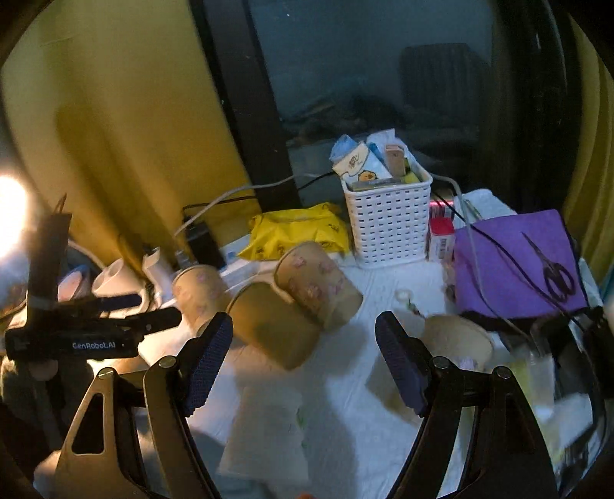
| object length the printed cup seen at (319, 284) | 3.9 in |
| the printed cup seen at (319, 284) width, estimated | 2.3 in |
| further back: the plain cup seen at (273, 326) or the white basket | The white basket |
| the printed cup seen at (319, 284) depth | 9.2 in |
